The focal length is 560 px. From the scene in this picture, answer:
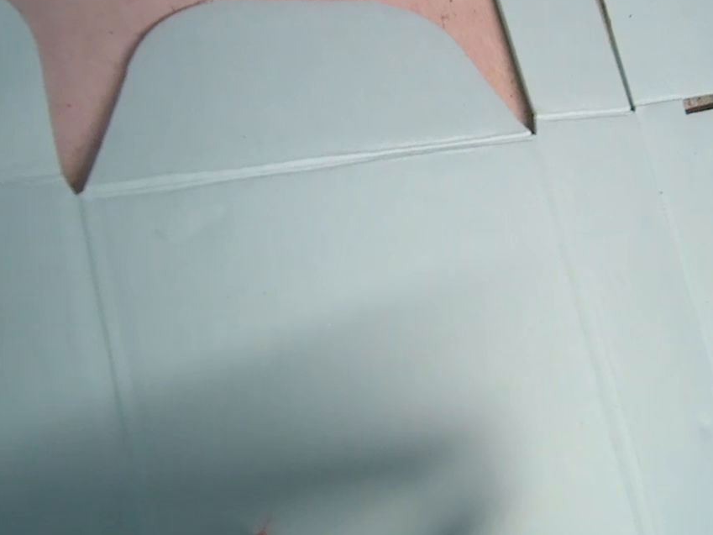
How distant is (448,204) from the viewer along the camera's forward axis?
13.5 cm

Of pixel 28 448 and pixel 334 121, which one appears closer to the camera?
pixel 28 448

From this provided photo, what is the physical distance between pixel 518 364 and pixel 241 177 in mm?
74

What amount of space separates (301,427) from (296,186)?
1.86 inches

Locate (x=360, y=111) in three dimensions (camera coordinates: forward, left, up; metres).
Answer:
(0.133, -0.002, 0.034)

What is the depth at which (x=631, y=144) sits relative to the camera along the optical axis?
0.15 meters

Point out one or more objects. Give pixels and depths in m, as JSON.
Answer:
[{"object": "paper", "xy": [360, 317], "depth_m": 0.124}]

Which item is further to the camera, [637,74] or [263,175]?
[637,74]

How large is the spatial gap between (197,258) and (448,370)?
5.7 cm

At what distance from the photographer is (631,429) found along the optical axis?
13.6 cm

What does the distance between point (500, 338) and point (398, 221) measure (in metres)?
0.04

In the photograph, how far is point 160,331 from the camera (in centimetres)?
11.5

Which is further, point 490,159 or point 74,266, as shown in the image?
point 490,159

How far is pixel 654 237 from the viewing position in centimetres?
14.9

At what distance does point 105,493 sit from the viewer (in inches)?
4.25

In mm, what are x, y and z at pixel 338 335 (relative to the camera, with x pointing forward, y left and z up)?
(122, 3, -14)

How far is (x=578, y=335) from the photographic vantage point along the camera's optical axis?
0.449ft

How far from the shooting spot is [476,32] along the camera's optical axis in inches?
5.76
